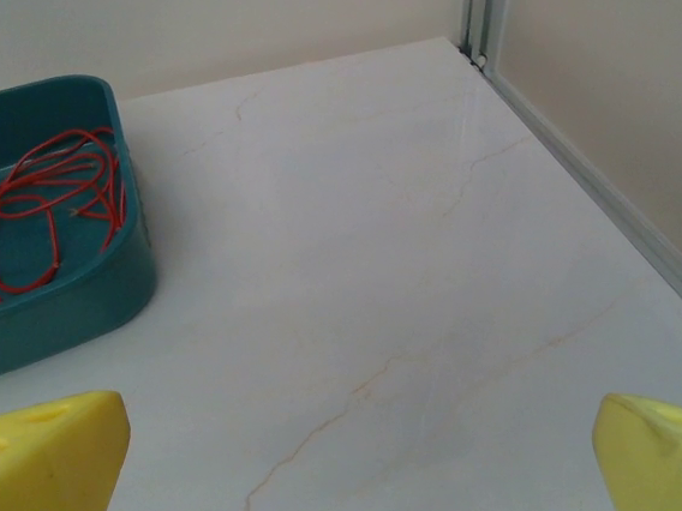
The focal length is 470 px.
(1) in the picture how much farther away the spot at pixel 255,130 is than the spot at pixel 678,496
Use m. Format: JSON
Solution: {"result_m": 0.364}
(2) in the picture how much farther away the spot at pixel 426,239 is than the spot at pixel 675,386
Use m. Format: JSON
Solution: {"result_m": 0.084}
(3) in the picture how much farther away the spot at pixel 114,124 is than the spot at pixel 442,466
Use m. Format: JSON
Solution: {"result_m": 0.109}
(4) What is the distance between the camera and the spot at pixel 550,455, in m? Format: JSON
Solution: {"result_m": 0.231}
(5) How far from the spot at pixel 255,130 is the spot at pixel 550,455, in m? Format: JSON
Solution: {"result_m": 0.348}
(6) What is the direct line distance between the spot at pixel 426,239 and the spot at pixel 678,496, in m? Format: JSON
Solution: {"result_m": 0.264}
